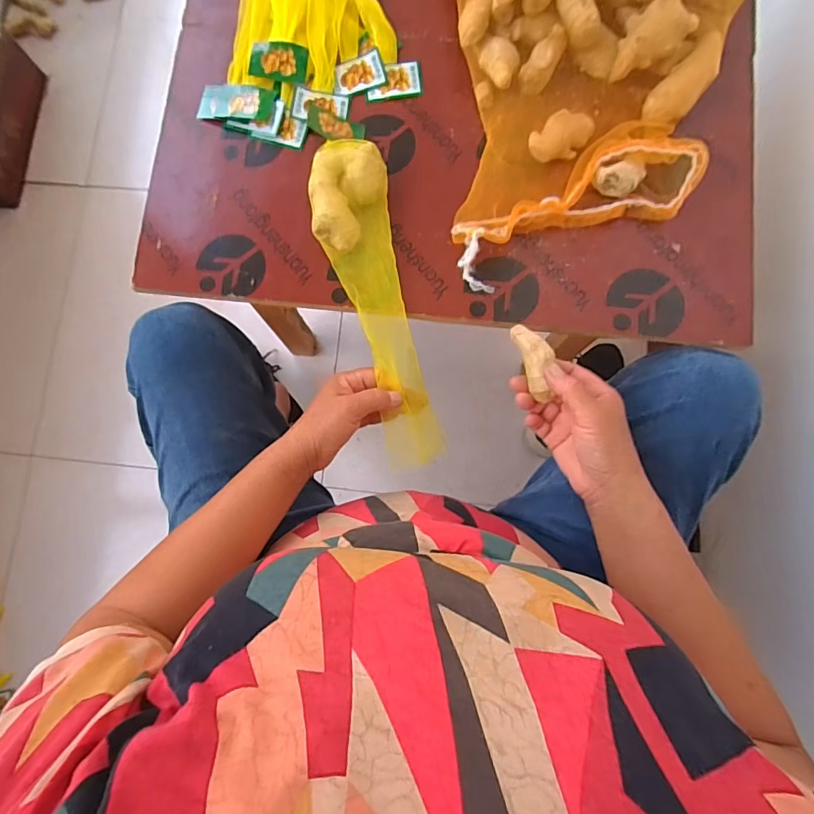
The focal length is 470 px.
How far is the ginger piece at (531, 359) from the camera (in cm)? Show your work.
Edges: (520, 324), (546, 402)
Actual span ≈ 7.2 cm
Apparent span = sqrt((546 - 520)^2 + (402 - 324)^2) = 82 px
Depth = focal length * actual span / apparent span = 470 * 7.2 / 82 = 41.3 cm
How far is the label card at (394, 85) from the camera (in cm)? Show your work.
Edges: (366, 94), (422, 87)
Actual span ≈ 6.0 cm
Apparent span = sqrt((422 - 366)^2 + (94 - 87)^2) = 56 px
Depth = focal length * actual span / apparent span = 470 * 6.0 / 56 = 50.4 cm
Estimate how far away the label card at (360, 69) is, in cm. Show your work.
Edges: (334, 91), (385, 69)
Actual span ≈ 5.8 cm
Apparent span = sqrt((385 - 334)^2 + (91 - 69)^2) = 56 px
Depth = focal length * actual span / apparent span = 470 * 5.8 / 56 = 48.7 cm
